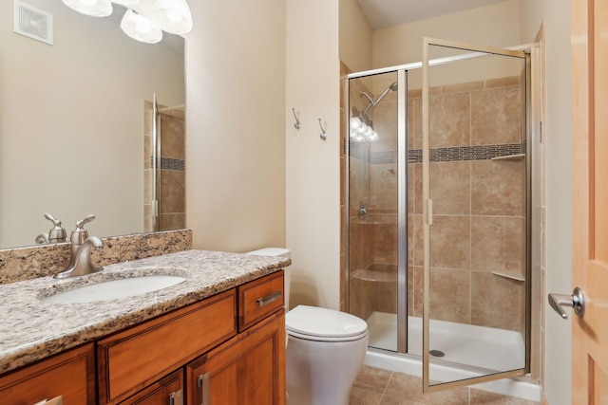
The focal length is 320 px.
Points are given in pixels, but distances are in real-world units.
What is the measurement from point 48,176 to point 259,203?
117cm

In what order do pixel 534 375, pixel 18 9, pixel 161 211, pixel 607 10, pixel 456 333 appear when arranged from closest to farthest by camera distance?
1. pixel 607 10
2. pixel 18 9
3. pixel 161 211
4. pixel 534 375
5. pixel 456 333

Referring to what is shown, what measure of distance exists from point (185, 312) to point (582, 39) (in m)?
1.10

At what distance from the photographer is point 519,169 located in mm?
1973

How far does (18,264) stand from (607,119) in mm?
1465

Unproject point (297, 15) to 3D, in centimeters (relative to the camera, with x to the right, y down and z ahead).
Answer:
(-4, -135, 227)

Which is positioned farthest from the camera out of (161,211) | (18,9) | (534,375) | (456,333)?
(456,333)

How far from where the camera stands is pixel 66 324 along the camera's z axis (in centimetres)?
56

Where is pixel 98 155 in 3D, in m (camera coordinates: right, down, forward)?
(-0.74, -0.17, 1.14)

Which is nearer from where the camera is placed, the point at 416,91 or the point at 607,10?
the point at 607,10

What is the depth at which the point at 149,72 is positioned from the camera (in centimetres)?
133

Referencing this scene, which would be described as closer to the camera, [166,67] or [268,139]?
[166,67]

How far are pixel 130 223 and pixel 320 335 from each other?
0.98 m

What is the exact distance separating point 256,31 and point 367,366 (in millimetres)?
2334

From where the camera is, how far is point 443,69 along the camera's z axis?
6.50 ft

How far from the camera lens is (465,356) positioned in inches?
79.6

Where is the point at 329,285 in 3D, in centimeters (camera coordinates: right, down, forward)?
(18, 58, 220)

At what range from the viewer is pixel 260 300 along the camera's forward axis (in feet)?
3.39

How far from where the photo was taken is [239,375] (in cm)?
94

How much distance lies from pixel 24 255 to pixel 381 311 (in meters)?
2.19

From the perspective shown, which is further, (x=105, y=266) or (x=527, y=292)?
(x=527, y=292)

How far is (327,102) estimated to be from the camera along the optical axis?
2.18 m

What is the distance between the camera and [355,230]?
236 centimetres
